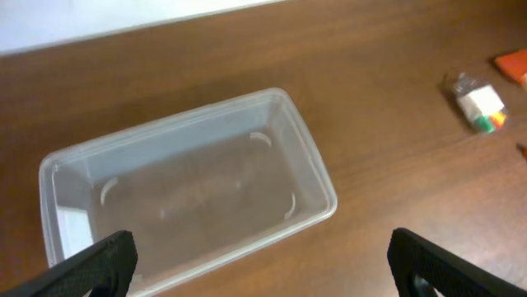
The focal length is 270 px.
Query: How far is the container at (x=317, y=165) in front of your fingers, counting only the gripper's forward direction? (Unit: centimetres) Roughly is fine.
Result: 23 centimetres
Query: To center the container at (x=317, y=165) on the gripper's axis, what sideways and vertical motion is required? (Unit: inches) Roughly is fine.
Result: right by 3 inches, down by 4 inches
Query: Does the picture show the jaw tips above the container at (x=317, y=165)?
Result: no
